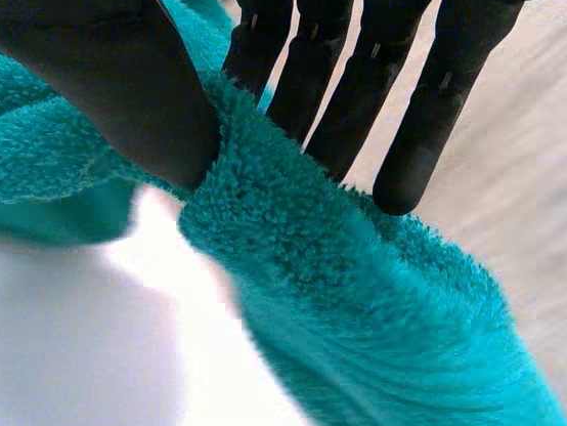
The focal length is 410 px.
Check whether the distance from the camera to the spot at <275, 14> exceeds 30 centimeters. -> nope
Check whether the distance from the camera to the spot at <276, 38> exceeds 20 centimeters. -> nope
Check whether the distance from the camera to the spot at <391, 182> exceeds 23 centimeters. -> nope
